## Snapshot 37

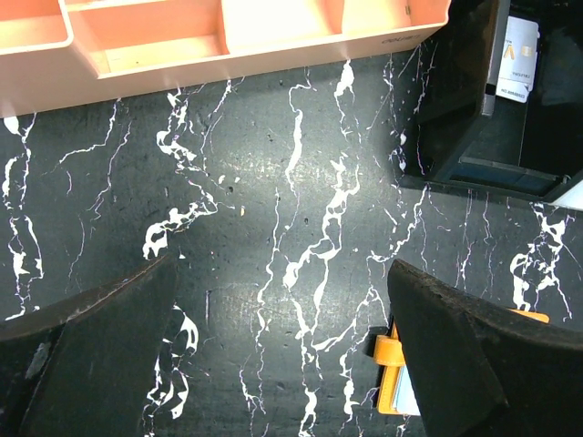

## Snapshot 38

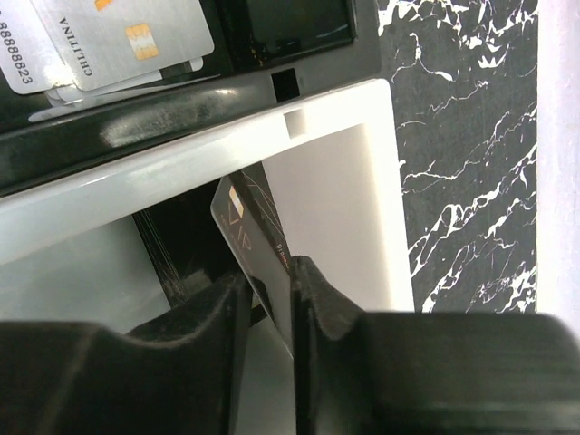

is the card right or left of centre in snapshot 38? Left.
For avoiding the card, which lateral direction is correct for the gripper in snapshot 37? Left.
